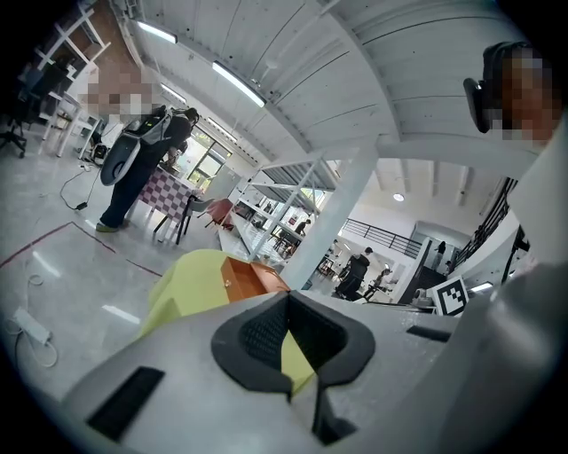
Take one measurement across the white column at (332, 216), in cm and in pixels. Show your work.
Real size ≈ 28.8 cm
Edges: (323, 210), (342, 223)
Size in pixels = √((342 − 323)² + (223 − 210)²) = 23 px
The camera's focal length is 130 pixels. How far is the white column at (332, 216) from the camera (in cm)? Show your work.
Depth = focal length × real size ÷ size in pixels = 130 × 28.8 ÷ 23 = 162.8 cm
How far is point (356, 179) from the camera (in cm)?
157.7
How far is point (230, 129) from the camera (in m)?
3.817
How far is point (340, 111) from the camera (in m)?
1.680
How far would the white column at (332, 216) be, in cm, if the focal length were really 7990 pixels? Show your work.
Depth = focal length × real size ÷ size in pixels = 7990 × 28.8 ÷ 23 = 10004.9 cm
